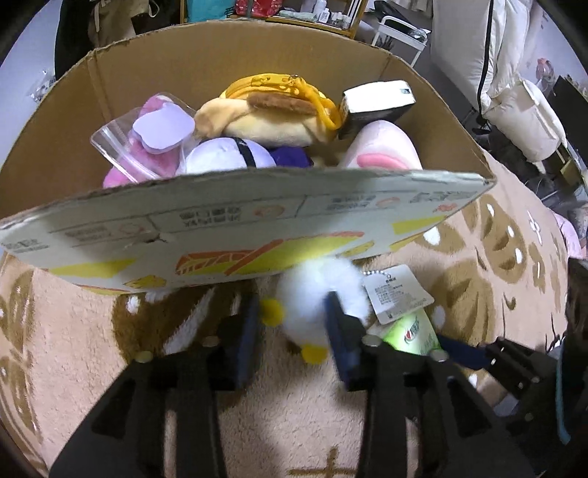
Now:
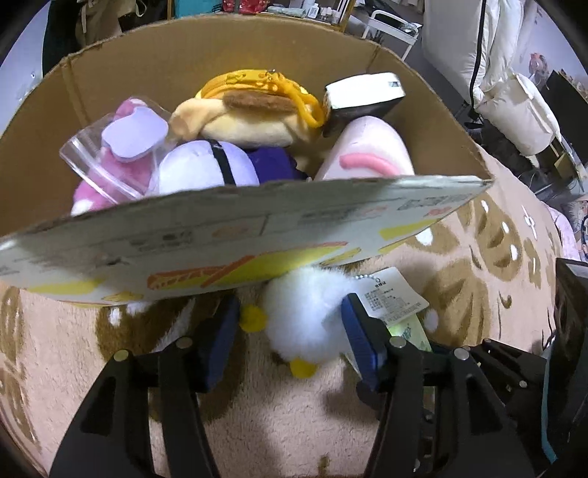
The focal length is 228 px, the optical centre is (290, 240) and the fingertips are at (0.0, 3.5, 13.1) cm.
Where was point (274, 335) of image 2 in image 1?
[290, 325]
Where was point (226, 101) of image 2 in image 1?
[251, 101]
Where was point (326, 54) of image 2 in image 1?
[342, 61]
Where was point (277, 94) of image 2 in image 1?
[299, 97]
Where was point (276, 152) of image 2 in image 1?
[296, 151]
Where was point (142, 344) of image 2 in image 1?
[160, 330]
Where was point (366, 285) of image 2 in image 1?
[377, 280]
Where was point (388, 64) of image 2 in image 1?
[400, 71]
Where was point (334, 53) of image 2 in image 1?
[349, 60]
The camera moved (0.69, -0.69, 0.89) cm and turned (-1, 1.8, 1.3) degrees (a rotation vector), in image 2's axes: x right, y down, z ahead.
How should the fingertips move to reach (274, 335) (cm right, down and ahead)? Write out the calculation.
Same point in image 1: (290, 325)
Lens distortion: too large to triangulate
Estimated depth ~ 12.3 cm
Right of the camera ~ -1.0 cm
Down from the camera ~ 5.5 cm
From the fingertips = (right, down, depth) - fingertips = (-1.0, 5.5, 12.3) - (0.0, 3.5, 13.1) = (-1.0, 2.0, -0.8) cm
Between the fingers? maybe
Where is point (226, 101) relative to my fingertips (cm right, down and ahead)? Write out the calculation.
Same point in image 1: (251, 101)
Lens distortion: too large to triangulate
Estimated depth ~ 11.2 cm
Right of the camera ~ -3.8 cm
Down from the camera ~ -8.2 cm
From the fingertips = (right, down, depth) - fingertips = (-3.8, -8.2, 11.2) - (0.0, 3.5, 13.1) = (-3.8, -11.7, -1.9) cm
Between the fingers? no
